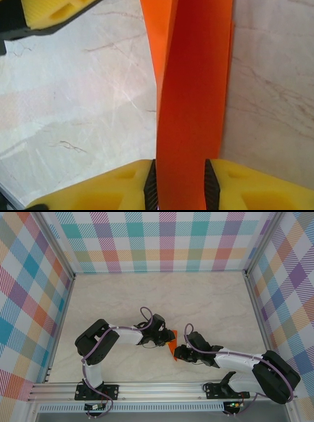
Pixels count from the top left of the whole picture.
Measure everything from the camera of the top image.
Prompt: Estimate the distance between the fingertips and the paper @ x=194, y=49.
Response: Approximately 0.042 metres.

